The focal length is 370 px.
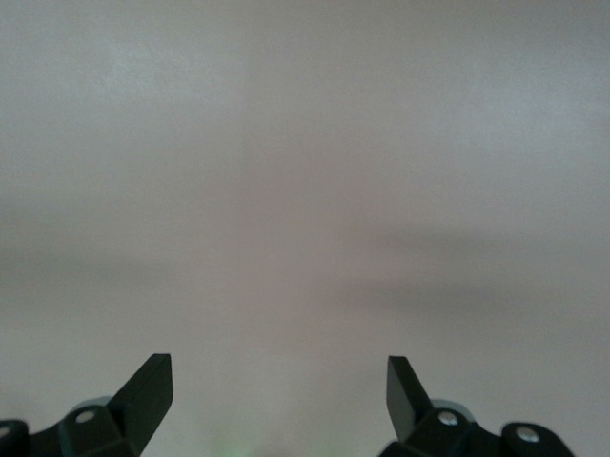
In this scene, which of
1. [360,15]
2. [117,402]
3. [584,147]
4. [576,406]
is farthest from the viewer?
[576,406]

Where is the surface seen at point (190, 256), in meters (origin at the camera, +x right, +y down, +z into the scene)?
(-0.169, 0.038, 0.533)

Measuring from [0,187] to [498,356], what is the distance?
77.4 centimetres

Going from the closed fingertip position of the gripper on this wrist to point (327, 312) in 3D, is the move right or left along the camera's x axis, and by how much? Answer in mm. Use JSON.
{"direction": "right", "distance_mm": 41}

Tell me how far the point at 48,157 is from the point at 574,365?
33.21 inches

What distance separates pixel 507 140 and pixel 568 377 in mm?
398

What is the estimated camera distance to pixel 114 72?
47.3 centimetres

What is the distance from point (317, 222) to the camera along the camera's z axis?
1.721 ft

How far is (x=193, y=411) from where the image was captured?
59.2 cm

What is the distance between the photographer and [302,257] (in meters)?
0.536

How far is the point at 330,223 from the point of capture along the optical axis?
525 mm

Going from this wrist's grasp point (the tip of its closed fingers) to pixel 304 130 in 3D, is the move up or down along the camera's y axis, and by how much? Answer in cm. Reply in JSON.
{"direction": "up", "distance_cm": 19.3}

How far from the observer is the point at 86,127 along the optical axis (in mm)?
488

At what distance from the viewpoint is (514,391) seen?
592 millimetres

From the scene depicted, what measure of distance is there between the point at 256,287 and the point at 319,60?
0.325 meters

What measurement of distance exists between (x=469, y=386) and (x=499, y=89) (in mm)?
451

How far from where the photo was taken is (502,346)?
57.4cm

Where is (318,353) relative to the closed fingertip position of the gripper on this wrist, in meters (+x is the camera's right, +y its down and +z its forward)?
(0.029, 0.133, 0.408)

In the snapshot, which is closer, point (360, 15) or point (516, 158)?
point (360, 15)

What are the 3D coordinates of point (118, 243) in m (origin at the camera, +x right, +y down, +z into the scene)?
(-0.270, 0.019, 0.526)

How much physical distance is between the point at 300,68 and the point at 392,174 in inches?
7.36

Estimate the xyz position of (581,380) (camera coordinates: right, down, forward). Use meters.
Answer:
(0.443, 0.243, 0.589)

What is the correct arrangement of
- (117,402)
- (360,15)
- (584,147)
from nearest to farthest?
(117,402), (360,15), (584,147)

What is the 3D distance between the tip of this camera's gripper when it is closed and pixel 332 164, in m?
0.376

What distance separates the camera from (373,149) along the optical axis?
50.3cm

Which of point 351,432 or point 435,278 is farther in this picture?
point 351,432

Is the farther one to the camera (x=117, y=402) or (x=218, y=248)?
(x=218, y=248)
